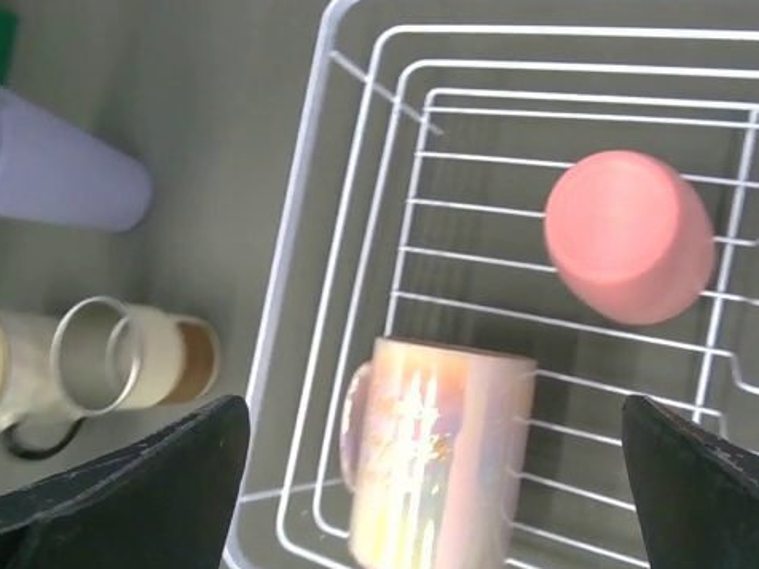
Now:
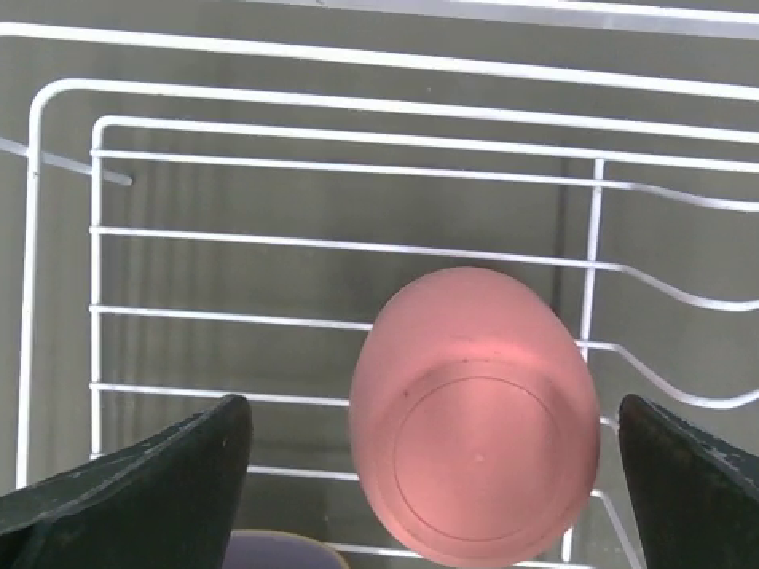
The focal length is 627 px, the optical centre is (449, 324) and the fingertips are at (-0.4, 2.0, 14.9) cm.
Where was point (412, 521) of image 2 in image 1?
[567, 247]
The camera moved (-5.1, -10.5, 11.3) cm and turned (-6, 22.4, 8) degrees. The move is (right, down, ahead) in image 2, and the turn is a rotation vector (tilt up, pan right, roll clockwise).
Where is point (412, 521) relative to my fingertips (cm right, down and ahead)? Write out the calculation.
Same point in image 1: (567, 247)
Lens distortion: small
With the camera's turn undone = (567, 247) rotated by (6, -22.4, -8) degrees = (302, 179)
Shift in y = 179 − 521 = -342 px
Pixels from centre = 179 − 324 = -145 px
Depth = (focal length × move down − pixels from centre × move ahead) ÷ shift = (627 × (-10.5) − (-145) × 11.3) ÷ (-342) = (-6583.5 − (-1638.5)) ÷ (-342) = -4945 ÷ (-342) = 14.5 cm
Right of the camera = (x − centre x) × depth ÷ focal length = (412 − 449) × 14.5 ÷ 627 = -0.9 cm
Down from the camera = (y − centre y) × depth ÷ focal length = (521 − 324) × 14.5 ÷ 627 = 4.6 cm
Offset = (right, down, depth) − fingertips = (-0.9, 4.6, 14.5) − (-0.4, 2.0, 14.9) = (-0.5, 2.6, -0.4) cm
Between the fingers? maybe
